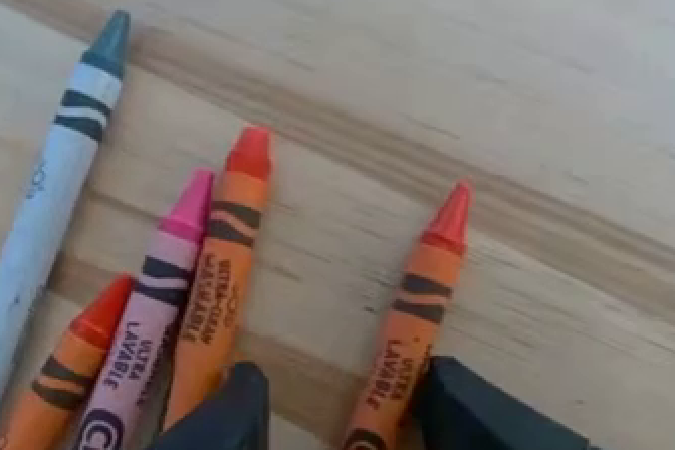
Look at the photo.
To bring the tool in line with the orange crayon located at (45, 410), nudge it left.
